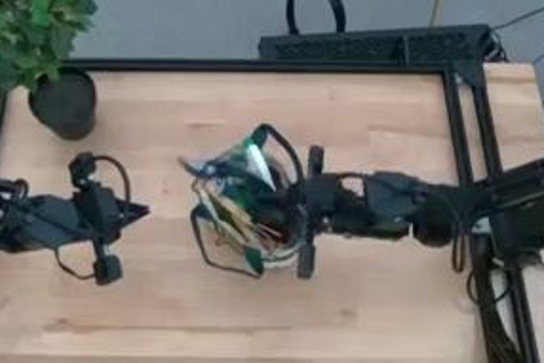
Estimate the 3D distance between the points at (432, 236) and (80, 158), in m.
0.479
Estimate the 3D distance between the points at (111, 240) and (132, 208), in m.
0.063
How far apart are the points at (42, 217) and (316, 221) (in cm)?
34.6
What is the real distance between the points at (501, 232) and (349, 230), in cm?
27.4
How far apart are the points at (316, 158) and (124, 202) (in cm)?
27.7
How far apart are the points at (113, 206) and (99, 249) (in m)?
0.084
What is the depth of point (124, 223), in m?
0.852
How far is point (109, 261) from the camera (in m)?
0.805
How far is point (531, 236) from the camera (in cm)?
87.2
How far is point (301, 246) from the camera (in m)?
0.768
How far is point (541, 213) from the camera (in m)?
0.844
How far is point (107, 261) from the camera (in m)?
0.805
